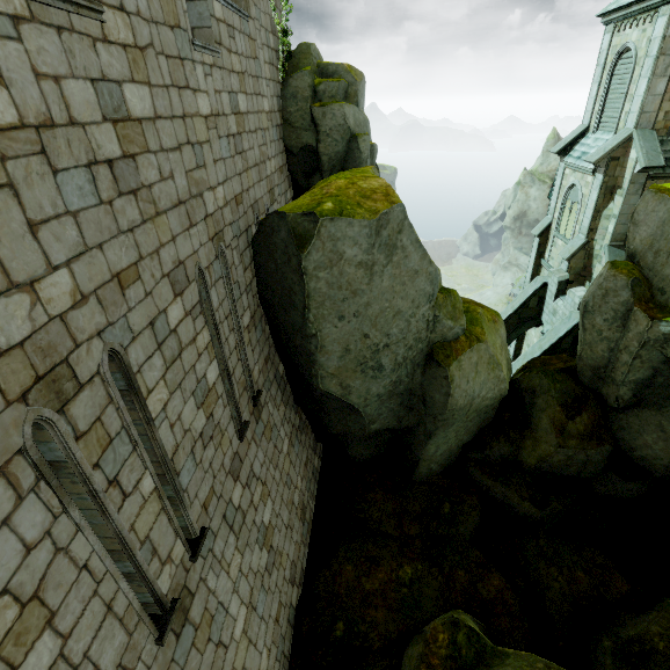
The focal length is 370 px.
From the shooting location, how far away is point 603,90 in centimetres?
1803

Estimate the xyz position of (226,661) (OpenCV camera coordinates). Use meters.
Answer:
(-1.71, 5.18, 6.12)

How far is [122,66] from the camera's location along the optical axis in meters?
3.99

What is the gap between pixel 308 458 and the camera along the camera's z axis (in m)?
11.7

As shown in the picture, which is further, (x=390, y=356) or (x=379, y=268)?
(x=390, y=356)

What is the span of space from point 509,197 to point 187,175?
86924 millimetres

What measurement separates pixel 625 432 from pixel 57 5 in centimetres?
1310

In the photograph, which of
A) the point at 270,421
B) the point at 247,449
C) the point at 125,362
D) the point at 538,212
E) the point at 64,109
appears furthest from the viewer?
the point at 538,212

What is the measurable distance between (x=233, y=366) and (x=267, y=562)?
14.0 feet

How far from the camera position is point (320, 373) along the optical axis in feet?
25.5

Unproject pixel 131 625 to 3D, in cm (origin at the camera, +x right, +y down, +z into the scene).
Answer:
(-225, 322, 430)

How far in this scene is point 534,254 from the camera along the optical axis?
23599 mm

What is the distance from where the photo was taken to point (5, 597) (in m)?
2.85

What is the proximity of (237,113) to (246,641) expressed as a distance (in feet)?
32.3

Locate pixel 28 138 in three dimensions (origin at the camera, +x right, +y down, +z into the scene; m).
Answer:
(-2.39, -1.54, 2.94)

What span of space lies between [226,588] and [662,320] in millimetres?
9894

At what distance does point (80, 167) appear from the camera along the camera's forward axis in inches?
136

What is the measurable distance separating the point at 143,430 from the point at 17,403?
178cm

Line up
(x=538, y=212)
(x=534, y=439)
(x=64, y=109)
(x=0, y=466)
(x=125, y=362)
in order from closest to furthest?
(x=0, y=466), (x=64, y=109), (x=125, y=362), (x=534, y=439), (x=538, y=212)

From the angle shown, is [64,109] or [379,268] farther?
[379,268]

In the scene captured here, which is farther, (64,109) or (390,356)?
(390,356)

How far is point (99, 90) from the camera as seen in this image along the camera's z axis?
3658 mm

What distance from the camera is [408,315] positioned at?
8004 mm
